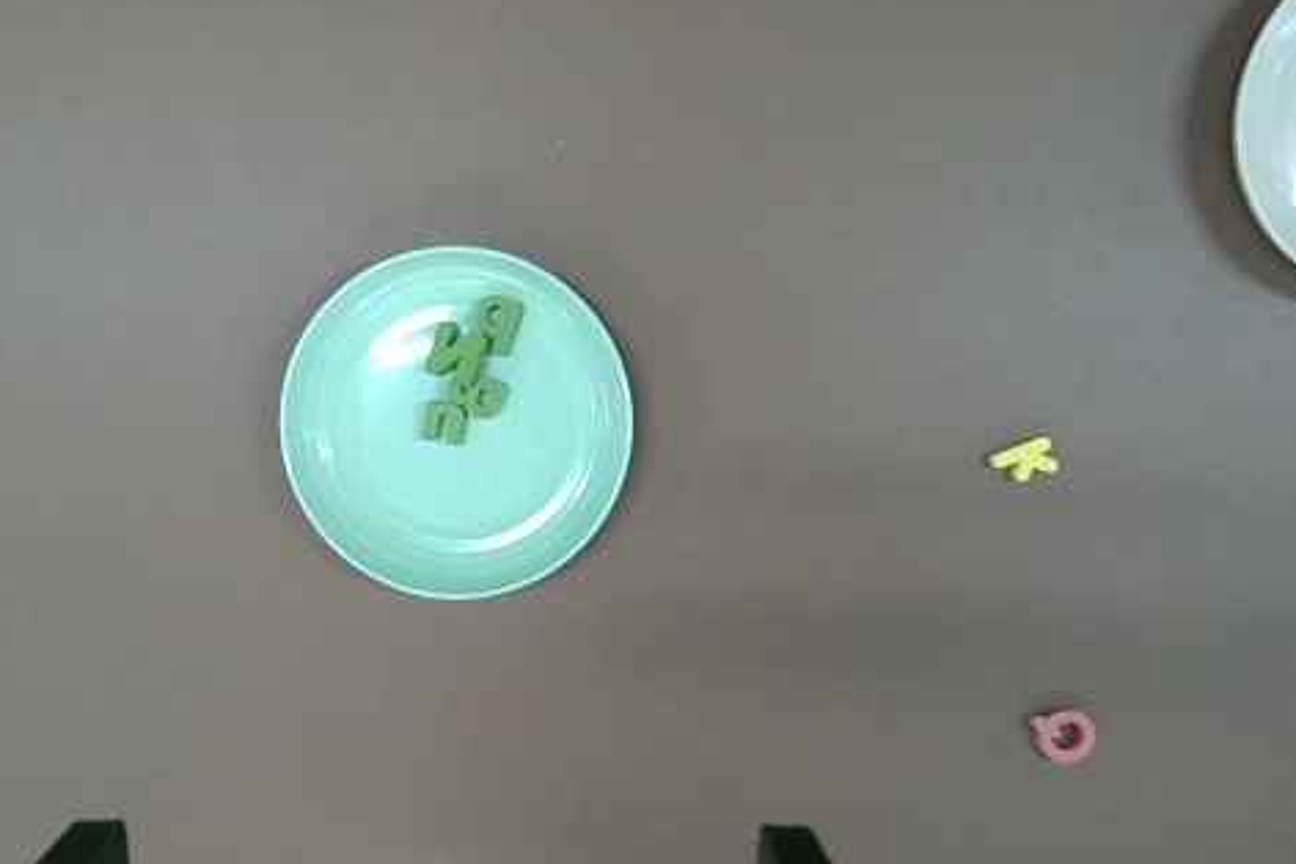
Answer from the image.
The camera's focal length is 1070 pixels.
Q1. Would the green plate at (474, 518) make it through a 5 in-wide passage?
A1. No

Q2. How far does the green plate at (474, 518) lie from the point of view of this shot? Tell me briefly.
A2. Somewhere near 24.8 in.

